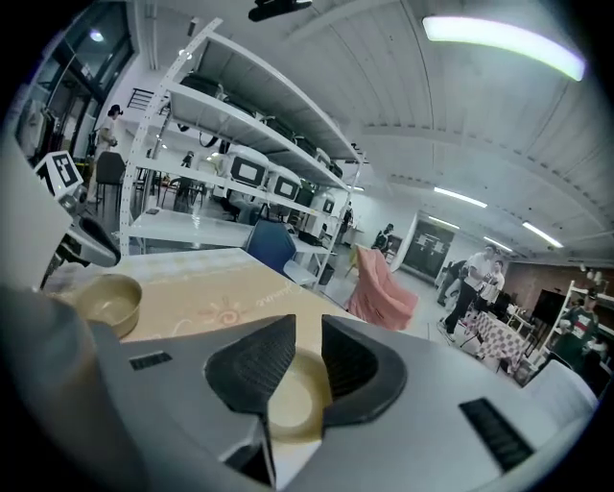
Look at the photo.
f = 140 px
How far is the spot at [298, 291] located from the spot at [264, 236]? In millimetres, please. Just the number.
763
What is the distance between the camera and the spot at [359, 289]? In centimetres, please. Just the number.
121.5
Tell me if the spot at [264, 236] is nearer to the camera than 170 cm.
Yes.
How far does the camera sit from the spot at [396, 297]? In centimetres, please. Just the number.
135.9
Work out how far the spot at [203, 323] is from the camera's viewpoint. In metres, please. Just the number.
0.202
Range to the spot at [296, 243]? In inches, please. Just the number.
65.8
